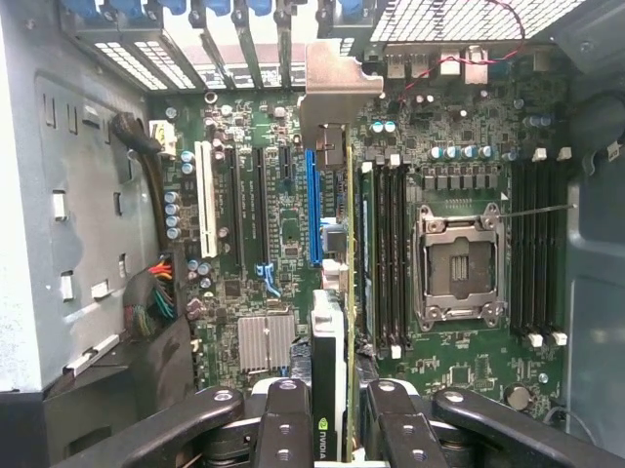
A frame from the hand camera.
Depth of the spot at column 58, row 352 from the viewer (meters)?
0.170m
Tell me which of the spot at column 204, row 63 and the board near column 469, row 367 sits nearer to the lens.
The spot at column 204, row 63
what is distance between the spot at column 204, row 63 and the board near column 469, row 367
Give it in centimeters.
30.4cm
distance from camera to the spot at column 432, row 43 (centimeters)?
26.1cm
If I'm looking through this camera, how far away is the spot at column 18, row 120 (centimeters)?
15.3cm
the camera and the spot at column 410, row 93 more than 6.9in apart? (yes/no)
Yes
